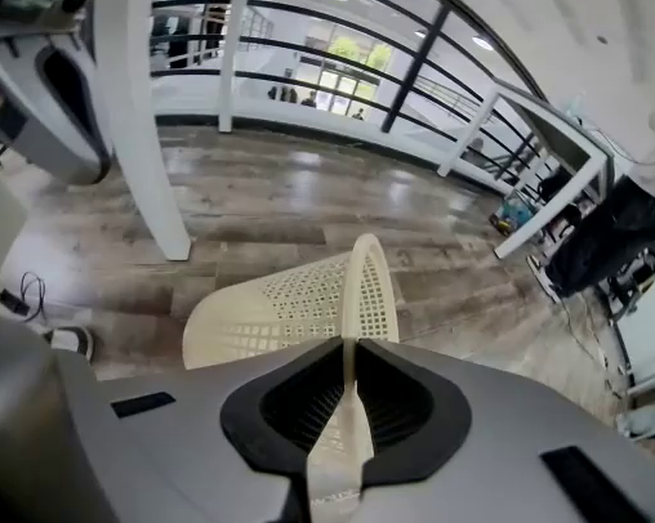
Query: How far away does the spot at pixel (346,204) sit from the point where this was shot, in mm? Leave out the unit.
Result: 682
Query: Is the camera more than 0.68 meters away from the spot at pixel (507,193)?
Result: Yes.
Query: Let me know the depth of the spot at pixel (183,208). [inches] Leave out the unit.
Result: 19.9
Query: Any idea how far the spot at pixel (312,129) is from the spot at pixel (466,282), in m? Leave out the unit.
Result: 0.999
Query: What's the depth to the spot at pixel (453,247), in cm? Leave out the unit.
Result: 71.6
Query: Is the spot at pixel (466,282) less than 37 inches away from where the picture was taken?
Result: Yes.
